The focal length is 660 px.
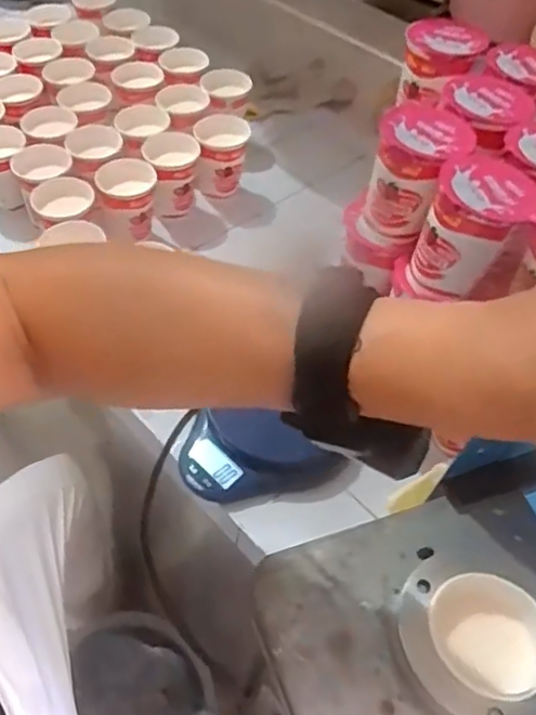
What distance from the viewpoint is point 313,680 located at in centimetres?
37.6

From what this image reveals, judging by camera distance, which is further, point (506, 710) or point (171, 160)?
point (171, 160)

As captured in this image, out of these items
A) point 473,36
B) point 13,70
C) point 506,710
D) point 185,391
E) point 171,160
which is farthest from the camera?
point 13,70

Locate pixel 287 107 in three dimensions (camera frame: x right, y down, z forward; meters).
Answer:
(0.020, -0.370, 0.992)

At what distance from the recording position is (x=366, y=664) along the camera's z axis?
1.281 ft

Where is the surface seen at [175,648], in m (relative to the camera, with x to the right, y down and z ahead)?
(-0.144, 0.435, 0.961)

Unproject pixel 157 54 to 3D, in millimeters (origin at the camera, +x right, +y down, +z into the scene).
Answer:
(-162, -427, 919)

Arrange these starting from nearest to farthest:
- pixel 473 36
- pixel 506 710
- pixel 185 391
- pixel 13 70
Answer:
1. pixel 185 391
2. pixel 506 710
3. pixel 473 36
4. pixel 13 70

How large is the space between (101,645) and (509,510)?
2.373 ft

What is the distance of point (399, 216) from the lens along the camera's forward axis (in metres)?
0.54

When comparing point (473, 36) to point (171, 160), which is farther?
point (171, 160)

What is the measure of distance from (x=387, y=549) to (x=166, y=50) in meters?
0.76

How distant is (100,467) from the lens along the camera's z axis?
4.047ft

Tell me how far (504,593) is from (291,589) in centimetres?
12.4

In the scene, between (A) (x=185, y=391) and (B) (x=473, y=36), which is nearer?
(A) (x=185, y=391)

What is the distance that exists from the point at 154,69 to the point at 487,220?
589 mm

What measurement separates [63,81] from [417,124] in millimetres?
549

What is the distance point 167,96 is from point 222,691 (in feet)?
2.76

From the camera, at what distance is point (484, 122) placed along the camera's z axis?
1.725 feet

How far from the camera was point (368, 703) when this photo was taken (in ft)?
1.23

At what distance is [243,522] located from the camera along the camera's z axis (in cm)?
58.3

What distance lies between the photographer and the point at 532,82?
1.863 ft

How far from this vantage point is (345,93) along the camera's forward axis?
100.8cm
